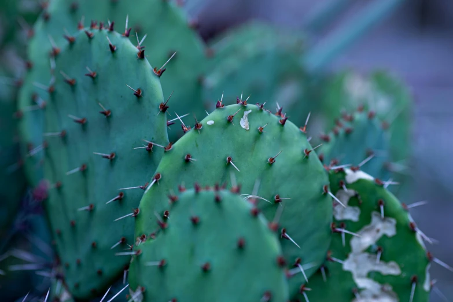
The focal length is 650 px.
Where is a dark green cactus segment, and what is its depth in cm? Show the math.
Pixel: (100, 154)
Opposite edges: (84, 297), (109, 31)
Size in pixels = √((109 - 84)² + (297 - 31)²) = 267 px
Actual size ≈ 19.0 cm
Depth = focal length × actual size / size in pixels = 650 × 19.0 / 267 = 46.3 cm
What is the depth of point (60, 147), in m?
0.490
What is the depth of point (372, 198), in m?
0.474
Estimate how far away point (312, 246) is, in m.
0.447
